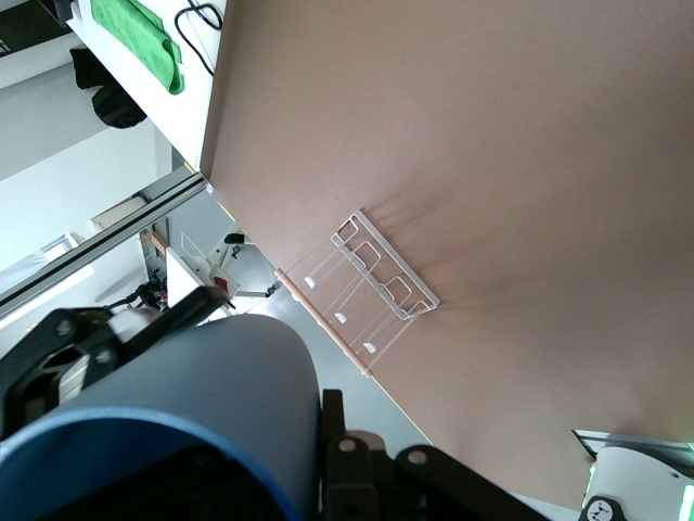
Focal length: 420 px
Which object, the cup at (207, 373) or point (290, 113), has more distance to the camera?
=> point (290, 113)
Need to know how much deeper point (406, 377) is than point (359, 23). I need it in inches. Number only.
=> 22.1
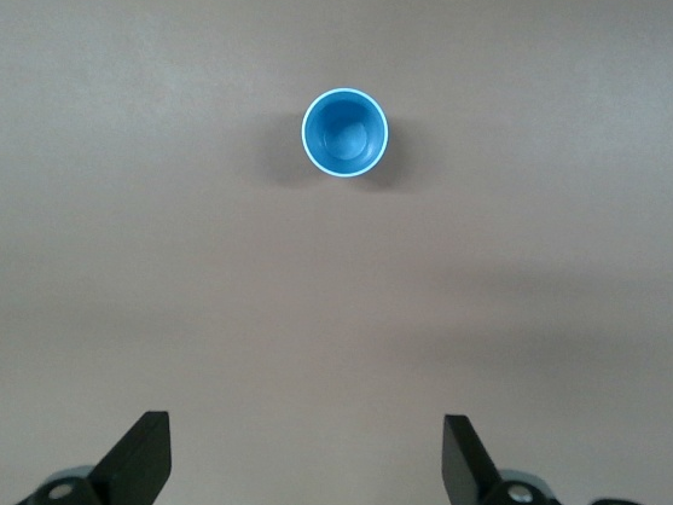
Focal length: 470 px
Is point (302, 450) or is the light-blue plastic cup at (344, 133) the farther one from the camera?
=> point (302, 450)
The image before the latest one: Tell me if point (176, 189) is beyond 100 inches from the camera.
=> no
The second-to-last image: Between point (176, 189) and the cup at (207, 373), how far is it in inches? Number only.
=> 45.4
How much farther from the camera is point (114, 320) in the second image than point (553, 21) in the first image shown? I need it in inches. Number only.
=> 7.9
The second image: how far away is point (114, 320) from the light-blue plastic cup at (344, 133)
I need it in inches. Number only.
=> 14.2
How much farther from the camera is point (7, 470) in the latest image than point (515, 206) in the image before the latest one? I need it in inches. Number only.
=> 3.7
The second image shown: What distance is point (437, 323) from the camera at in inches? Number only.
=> 22.1
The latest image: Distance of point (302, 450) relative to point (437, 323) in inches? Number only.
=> 9.4
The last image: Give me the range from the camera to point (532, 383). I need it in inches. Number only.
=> 22.4
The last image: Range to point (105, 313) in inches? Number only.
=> 22.6
